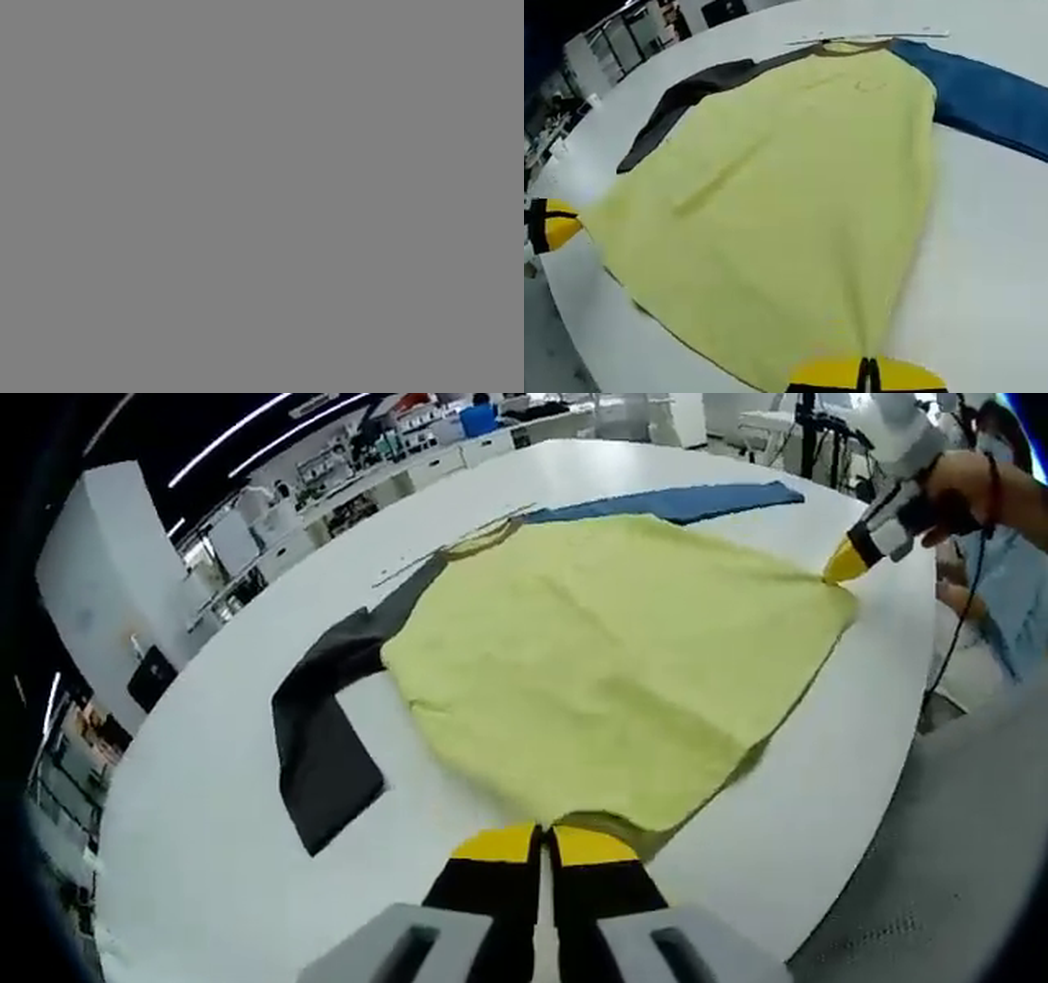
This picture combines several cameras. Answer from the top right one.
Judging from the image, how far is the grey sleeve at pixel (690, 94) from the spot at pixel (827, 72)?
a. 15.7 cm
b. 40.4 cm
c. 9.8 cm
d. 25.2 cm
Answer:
d
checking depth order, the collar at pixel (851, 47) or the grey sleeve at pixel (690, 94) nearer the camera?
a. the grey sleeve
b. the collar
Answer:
b
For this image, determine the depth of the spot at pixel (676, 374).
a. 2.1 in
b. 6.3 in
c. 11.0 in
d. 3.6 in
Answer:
b
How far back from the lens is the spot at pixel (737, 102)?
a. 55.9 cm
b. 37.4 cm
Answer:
b
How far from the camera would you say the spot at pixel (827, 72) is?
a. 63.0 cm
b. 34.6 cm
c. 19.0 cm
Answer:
b
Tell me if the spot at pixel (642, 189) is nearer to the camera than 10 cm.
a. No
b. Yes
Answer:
a
